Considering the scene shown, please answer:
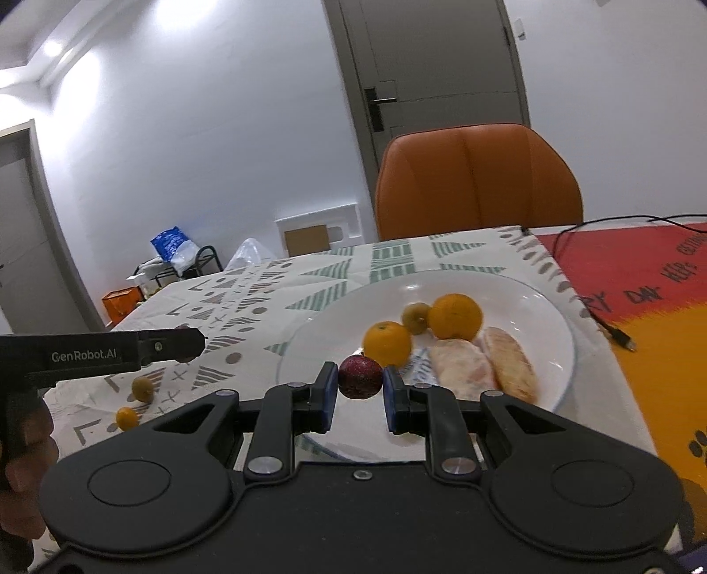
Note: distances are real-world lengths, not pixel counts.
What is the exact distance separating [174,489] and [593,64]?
124.8 centimetres

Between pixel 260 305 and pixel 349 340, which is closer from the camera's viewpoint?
pixel 349 340

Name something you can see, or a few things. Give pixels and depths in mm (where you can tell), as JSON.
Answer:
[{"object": "black cable", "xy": [614, 331]}, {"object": "small orange fruit", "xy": [127, 417], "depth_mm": 235}, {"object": "small yellow-green fruit", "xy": [416, 317], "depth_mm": 271}, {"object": "small green fruit", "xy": [142, 389], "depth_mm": 268}]

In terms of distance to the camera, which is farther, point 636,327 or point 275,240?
point 275,240

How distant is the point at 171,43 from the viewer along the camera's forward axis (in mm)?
1306

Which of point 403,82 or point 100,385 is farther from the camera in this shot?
point 403,82

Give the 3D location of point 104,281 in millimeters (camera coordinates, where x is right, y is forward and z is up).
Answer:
(-2201, 2165, 83)

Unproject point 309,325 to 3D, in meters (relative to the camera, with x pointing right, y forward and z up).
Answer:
(-0.045, 0.274, -0.028)

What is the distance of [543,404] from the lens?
0.508ft

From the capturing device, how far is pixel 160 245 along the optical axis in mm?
1688

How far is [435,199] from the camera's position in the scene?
2.277 ft

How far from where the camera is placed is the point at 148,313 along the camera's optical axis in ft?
1.610

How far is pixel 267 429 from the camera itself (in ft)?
0.228

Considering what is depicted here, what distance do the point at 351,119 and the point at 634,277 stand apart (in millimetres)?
1517

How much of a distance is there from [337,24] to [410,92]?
53.7 centimetres

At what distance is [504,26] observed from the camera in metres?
1.131

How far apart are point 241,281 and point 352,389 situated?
1.416 feet

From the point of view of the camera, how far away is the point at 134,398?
28.3 centimetres
